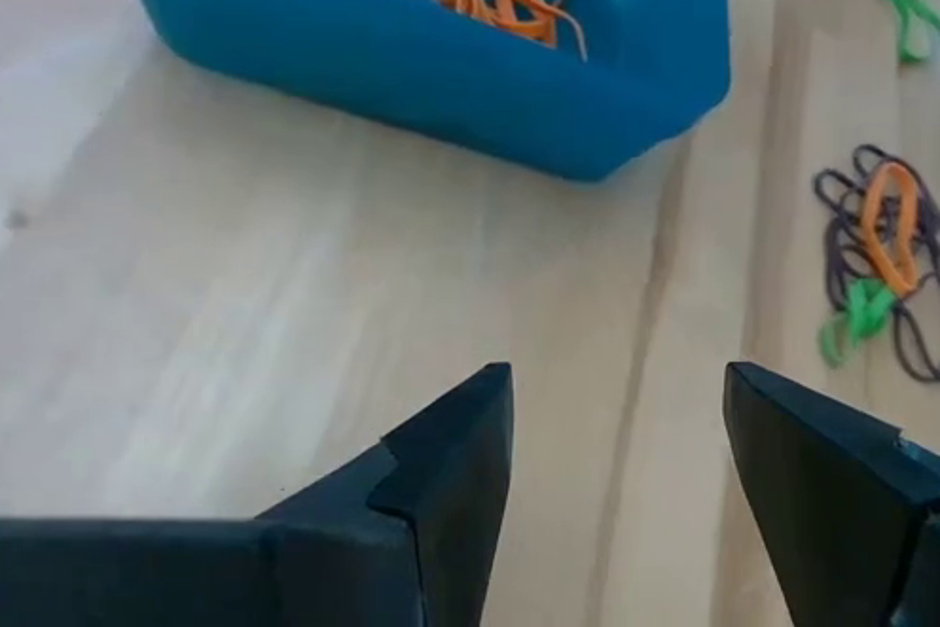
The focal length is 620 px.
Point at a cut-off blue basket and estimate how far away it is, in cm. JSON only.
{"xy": [264, 12], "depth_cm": 16.9}
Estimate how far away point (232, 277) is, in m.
0.18
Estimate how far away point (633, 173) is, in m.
0.26
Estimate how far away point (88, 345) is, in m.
0.16
